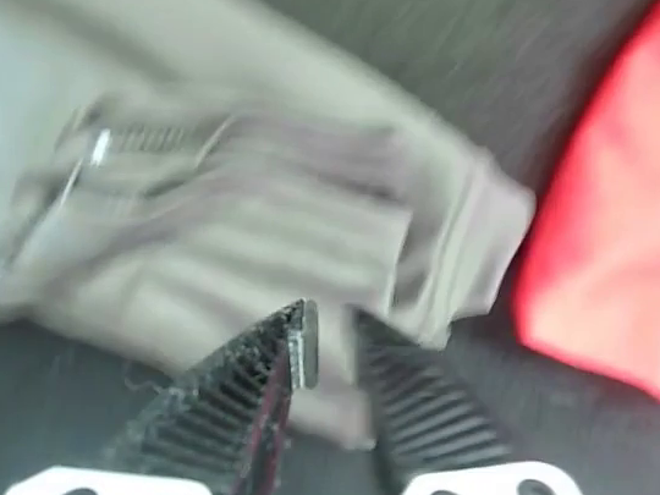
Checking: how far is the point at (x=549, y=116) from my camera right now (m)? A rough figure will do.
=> Close to 0.20 m.
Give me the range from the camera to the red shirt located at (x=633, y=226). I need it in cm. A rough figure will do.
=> Approximately 18 cm.
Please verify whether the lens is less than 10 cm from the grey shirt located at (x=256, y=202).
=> no
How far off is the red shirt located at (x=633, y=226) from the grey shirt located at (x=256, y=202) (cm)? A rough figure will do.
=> About 13 cm, straight-line.
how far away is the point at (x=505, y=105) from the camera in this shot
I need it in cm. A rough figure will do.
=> Its depth is about 20 cm.
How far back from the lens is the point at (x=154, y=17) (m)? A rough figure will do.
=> 0.18 m or so.
